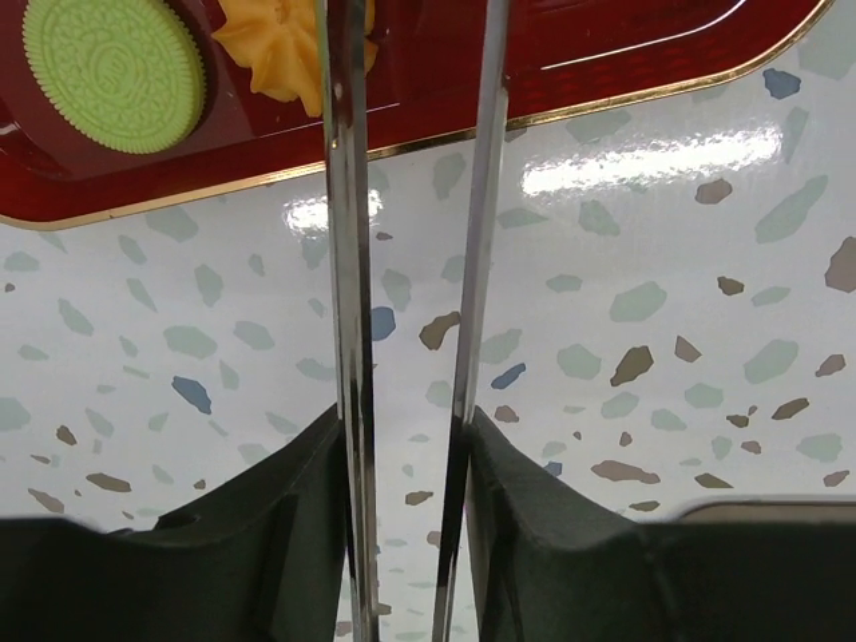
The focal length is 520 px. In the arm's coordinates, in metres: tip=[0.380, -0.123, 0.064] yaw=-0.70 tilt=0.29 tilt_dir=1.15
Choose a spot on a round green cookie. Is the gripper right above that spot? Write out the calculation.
Round green cookie: at (115, 74)
Going straight down, the gripper lands at: (423, 321)
Error right in the picture ~ -0.081 m
Error up in the picture ~ 0.082 m
Picture right, in the arm's axes = (cos(yaw), sin(yaw)) = (cos(-0.70), sin(-0.70)) = (0.765, -0.644)
Picture up, in the arm's axes = (-sin(yaw), cos(yaw)) = (0.644, 0.765)
Move = error right * picture right + error up * picture up = -0.081 * (0.765, -0.644) + 0.082 * (0.644, 0.765) = (-0.009, 0.115) m
Goal = tip + move = (0.380, -0.123) + (-0.009, 0.115) = (0.371, -0.008) m
Length of the move = sqrt((-0.009)**2 + 0.115**2) = 0.115 m
Lined up (within 0.02 m)? 0.115 >= 0.02, so no
